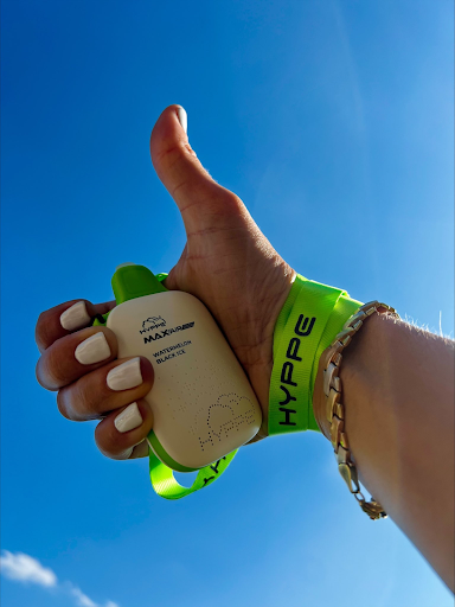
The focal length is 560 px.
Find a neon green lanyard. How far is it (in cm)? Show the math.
Location: (303, 351)
Endpoints: (280, 433), (321, 283)
Apparent size = √((321 − 280)² + (433 − 283)²) = 156 px
True size ≈ 6.4 cm
Depth = focal length × true size ÷ apparent size = 560 × 6.4 ÷ 156 = 23.0 cm
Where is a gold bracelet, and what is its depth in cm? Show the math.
Location: (338, 408)
Endpoints: (345, 323), (373, 519)
Apparent size = √((373 − 345)² + (519 − 323)²) = 198 px
True size ≈ 7.3 cm
Depth = focal length × true size ÷ apparent size = 560 × 7.3 ÷ 198 = 20.6 cm
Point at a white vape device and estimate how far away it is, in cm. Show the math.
Location: (183, 372)
Endpoints: (130, 263), (223, 455)
Apparent size = √((223 − 130)² + (455 − 263)²) = 213 px
True size ≈ 8.8 cm
Depth = focal length × true size ÷ apparent size = 560 × 8.8 ÷ 213 = 23.1 cm
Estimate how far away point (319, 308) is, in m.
0.23
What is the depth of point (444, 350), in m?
0.19
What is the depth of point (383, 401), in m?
0.19
